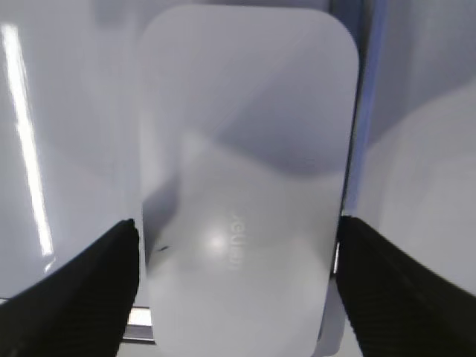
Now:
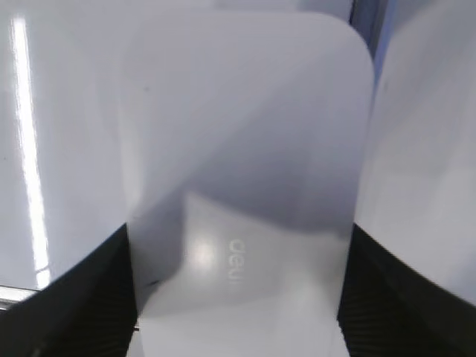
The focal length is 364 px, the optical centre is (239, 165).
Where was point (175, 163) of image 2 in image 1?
out of view
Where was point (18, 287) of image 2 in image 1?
out of view
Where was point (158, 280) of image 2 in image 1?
moved
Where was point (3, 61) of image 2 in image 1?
out of view
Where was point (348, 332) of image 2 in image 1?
on the gripper
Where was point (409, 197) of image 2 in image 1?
[448, 128]
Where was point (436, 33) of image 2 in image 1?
out of view
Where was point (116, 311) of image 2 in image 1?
on the gripper
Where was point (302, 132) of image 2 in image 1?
out of view
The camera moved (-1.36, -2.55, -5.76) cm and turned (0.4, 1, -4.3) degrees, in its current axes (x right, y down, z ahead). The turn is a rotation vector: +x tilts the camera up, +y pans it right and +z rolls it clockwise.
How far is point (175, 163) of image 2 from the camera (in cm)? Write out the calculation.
Same point in image 1: out of view, so can't triangulate
Depth ≈ 9.1 cm
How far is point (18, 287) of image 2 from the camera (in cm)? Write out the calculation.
Same point in image 1: out of view, so can't triangulate
Depth ≈ 23.9 cm
